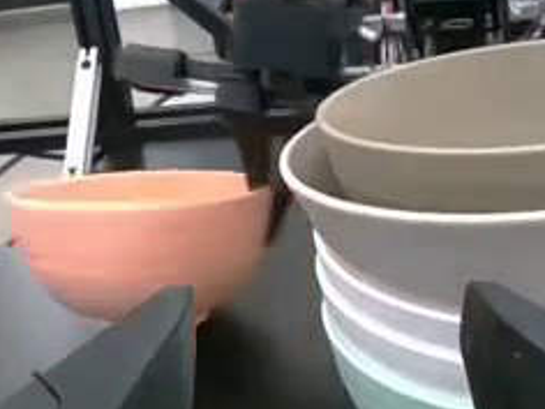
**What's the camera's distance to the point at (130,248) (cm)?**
34 cm

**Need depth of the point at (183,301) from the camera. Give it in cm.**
10 cm

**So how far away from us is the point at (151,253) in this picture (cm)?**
34 cm

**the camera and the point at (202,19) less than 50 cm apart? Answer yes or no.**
no

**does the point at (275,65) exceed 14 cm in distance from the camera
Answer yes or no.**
yes

